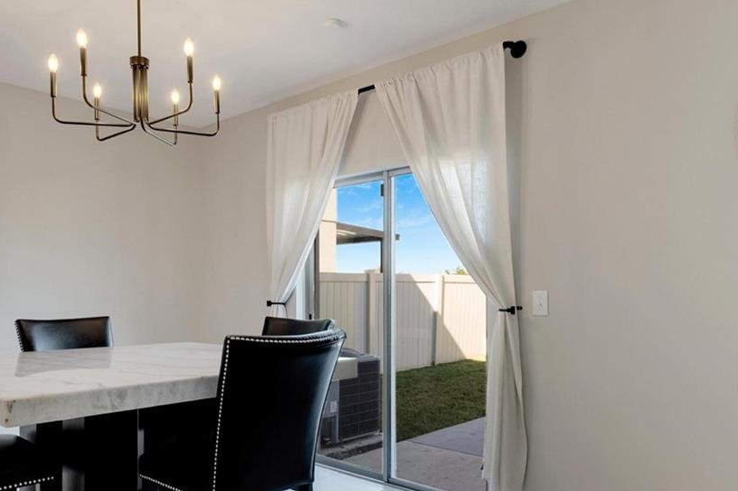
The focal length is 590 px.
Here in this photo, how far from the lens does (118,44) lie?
3.26 m

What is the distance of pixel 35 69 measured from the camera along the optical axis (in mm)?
3582

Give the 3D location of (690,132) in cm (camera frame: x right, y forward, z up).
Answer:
(131, 253, 46)

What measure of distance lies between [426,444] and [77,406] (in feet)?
8.23

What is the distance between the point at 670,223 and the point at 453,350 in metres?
1.38

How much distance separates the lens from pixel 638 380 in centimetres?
261

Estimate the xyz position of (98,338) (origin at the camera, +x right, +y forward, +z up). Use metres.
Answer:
(-1.45, 3.05, -0.50)

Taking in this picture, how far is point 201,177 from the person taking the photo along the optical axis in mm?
4911

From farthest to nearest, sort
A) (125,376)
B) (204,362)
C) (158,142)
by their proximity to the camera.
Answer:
(158,142), (204,362), (125,376)

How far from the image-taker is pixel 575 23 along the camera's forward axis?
2.88 meters

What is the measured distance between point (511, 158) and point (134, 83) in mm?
1804

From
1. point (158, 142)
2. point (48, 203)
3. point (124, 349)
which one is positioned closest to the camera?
point (124, 349)

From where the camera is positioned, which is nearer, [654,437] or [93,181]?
[654,437]

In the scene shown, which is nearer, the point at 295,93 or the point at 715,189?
the point at 715,189

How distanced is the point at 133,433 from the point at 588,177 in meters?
2.22

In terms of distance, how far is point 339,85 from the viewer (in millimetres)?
3939

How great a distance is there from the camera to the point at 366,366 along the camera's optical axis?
12.6 ft

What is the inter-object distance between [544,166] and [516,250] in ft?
1.41

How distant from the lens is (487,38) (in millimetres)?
3189

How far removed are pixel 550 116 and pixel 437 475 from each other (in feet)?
6.94

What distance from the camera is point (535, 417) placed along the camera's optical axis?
2.90 m

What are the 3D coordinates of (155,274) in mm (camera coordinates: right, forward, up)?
(-1700, 4578, -240)

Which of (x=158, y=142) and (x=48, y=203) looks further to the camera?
(x=158, y=142)
